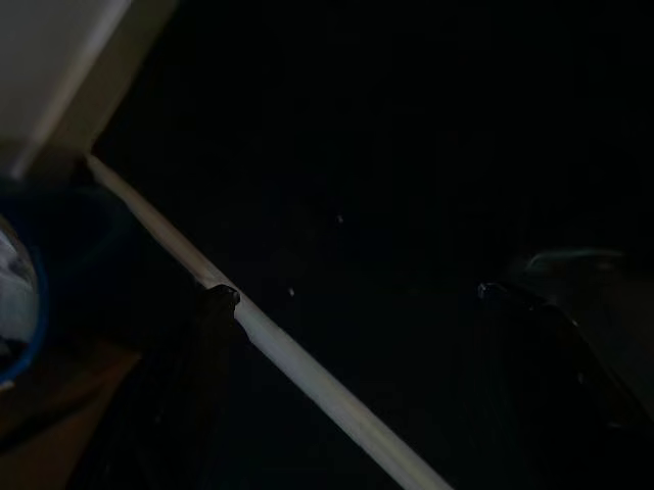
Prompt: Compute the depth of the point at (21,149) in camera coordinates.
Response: 64.4 centimeters.

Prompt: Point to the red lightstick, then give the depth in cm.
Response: Red lightstick not visible.

